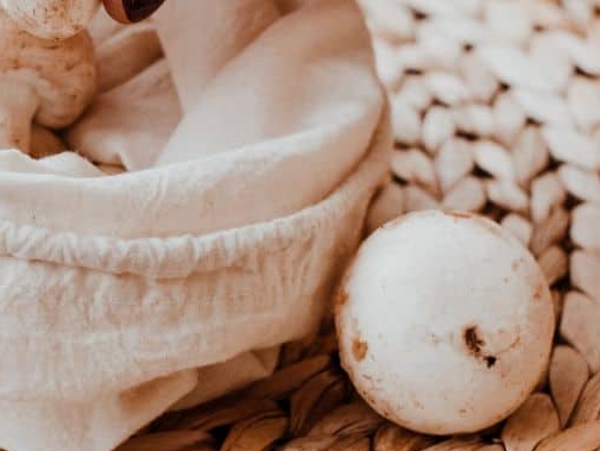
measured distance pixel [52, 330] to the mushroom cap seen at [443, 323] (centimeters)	8.6
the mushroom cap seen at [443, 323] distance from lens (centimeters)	63.2
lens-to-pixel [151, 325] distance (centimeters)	62.2
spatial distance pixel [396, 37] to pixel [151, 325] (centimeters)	18.7
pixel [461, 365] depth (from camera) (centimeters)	63.3
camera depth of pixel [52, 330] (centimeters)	61.8
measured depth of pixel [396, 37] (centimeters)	78.8
